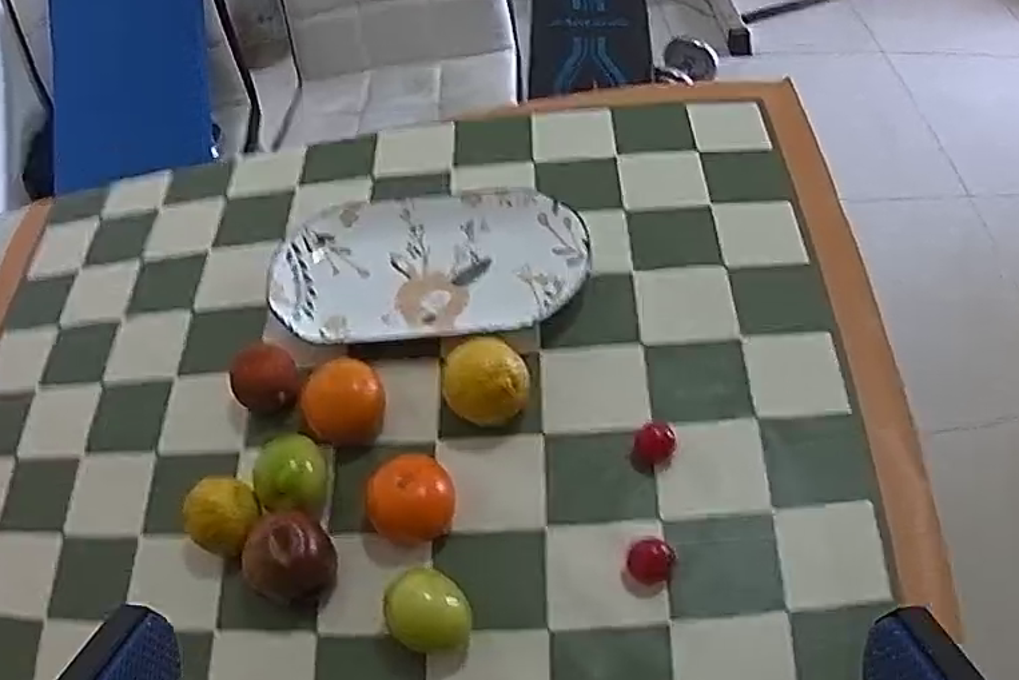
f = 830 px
Is it a mistake to think the orange @ (410, 496) is larger in real life than the oval floral plate @ (456, 261)?
Answer: Yes
If the camera can't move and both are equally far away, which of the orange @ (410, 496) or the oval floral plate @ (456, 261) would need a more wide-angle setting to fill the picture?
Answer: The oval floral plate
